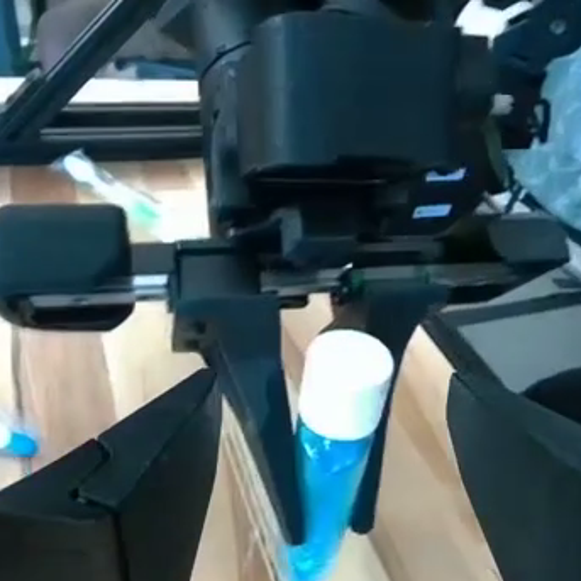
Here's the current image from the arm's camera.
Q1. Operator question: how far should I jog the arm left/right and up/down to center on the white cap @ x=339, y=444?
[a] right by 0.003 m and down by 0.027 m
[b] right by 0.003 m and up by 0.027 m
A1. [a] right by 0.003 m and down by 0.027 m

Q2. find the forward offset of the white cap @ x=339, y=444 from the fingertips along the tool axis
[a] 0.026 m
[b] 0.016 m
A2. [a] 0.026 m

